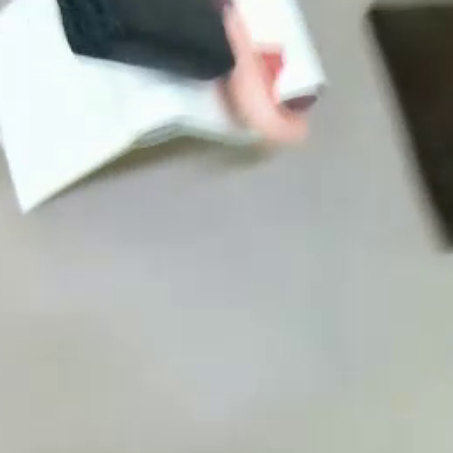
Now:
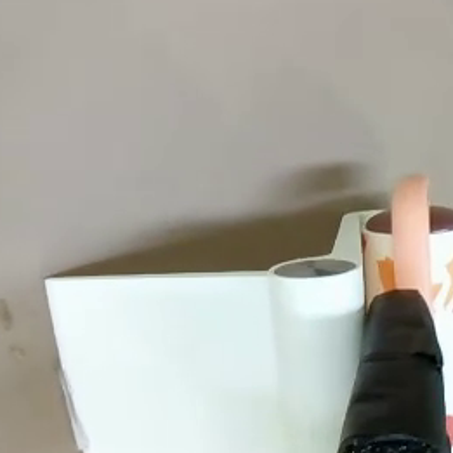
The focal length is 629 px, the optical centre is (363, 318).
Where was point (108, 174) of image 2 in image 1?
out of view
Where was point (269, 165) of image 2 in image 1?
out of view
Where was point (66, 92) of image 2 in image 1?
out of view
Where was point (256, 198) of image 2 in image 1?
out of view
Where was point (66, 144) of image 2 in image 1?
out of view
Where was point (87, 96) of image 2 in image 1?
out of view
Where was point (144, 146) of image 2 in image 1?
out of view
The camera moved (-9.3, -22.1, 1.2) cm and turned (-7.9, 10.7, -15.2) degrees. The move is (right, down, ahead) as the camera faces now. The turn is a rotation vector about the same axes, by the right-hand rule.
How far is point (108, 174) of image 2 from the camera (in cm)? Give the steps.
In image 1: out of view, so can't triangulate
Estimated depth ≈ 20.1 cm
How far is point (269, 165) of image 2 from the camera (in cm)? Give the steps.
In image 1: out of view, so can't triangulate
Estimated depth ≈ 23.8 cm
